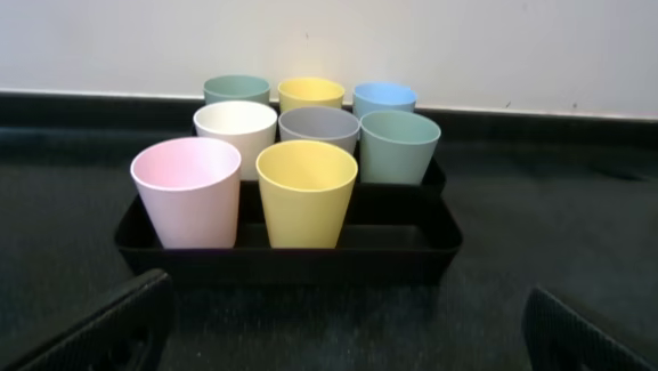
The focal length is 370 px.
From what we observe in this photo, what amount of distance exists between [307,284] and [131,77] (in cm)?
36.3

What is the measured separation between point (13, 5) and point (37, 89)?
0.10 metres

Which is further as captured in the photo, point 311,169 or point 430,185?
point 430,185

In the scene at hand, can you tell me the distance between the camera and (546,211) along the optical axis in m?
0.40

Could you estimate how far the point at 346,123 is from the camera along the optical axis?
0.36 metres

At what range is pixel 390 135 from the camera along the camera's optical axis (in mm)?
380

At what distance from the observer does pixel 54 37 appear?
1.433 ft

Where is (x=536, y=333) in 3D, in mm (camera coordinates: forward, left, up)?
(89, -51, -36)

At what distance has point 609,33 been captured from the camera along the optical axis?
1.534 ft

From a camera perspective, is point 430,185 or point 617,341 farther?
point 430,185

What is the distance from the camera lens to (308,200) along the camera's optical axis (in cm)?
24.6

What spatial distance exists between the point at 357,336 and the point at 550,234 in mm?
237

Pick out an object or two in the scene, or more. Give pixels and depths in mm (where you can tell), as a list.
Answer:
- yellow cup [305, 191]
- pink cup [187, 191]: 234 mm

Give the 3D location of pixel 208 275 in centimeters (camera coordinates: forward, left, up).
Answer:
(27.0, 8.9, -6.6)

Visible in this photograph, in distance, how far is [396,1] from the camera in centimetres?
42.8

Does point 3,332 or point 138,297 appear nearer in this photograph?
point 138,297

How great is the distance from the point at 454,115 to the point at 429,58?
3.28 inches

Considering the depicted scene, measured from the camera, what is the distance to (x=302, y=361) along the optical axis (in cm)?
24.0
